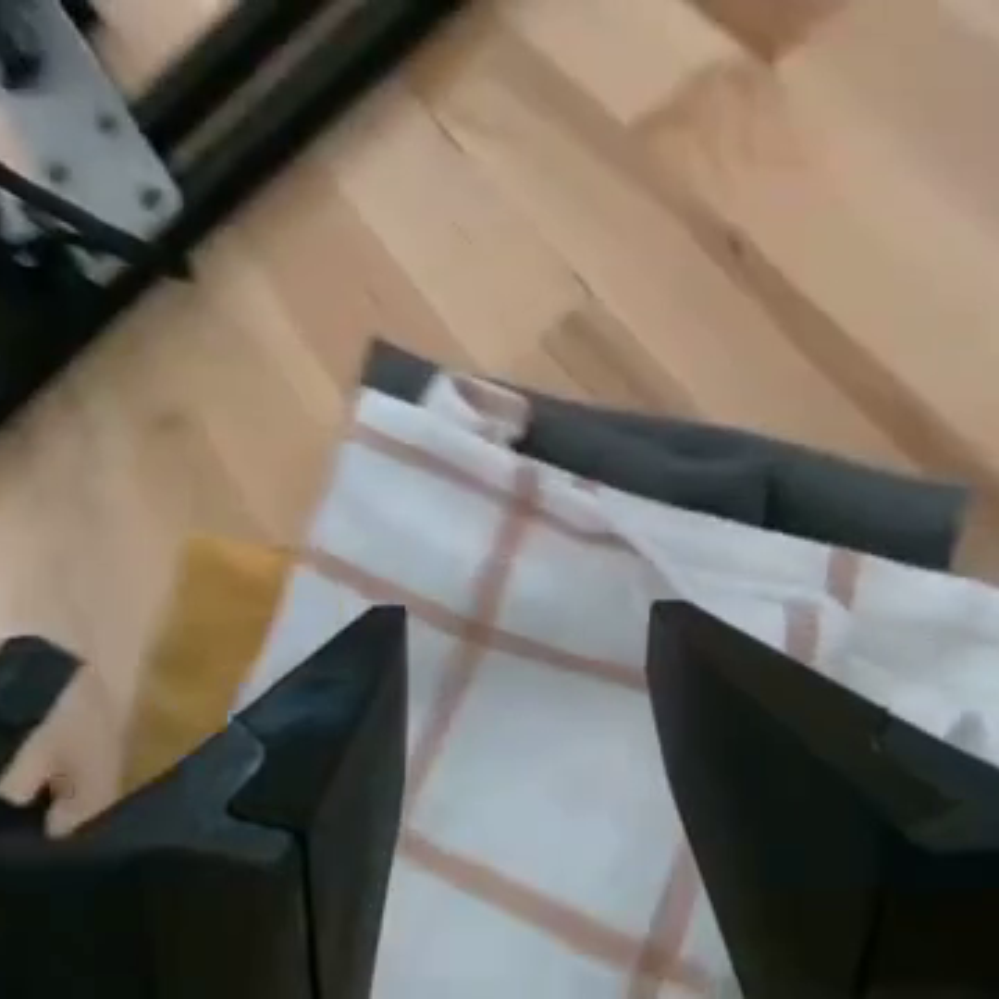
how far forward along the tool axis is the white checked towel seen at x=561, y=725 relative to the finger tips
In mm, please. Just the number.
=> 81
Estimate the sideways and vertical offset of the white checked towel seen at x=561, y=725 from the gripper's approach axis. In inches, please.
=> 0.6 to the right, then 2.6 down
